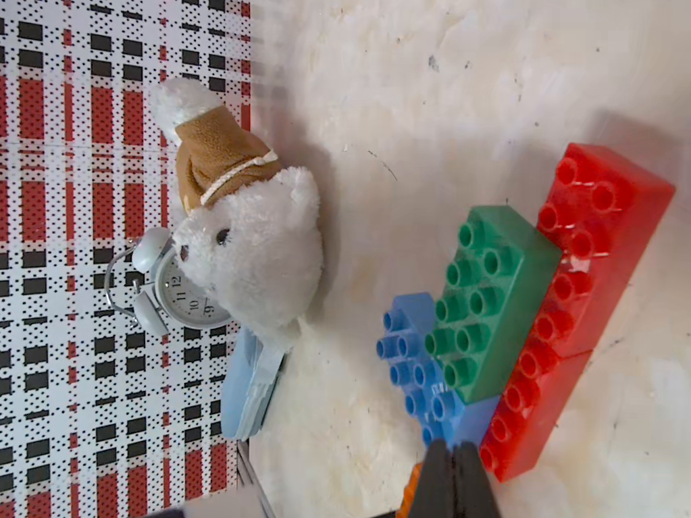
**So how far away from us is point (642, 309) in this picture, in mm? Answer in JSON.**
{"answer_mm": 139}

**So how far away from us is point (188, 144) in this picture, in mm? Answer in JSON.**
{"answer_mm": 429}

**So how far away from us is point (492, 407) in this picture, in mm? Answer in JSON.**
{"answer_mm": 177}

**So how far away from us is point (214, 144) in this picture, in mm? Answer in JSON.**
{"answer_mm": 425}

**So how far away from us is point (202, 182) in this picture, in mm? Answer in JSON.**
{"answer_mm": 441}

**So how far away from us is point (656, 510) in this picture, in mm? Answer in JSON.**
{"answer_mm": 141}

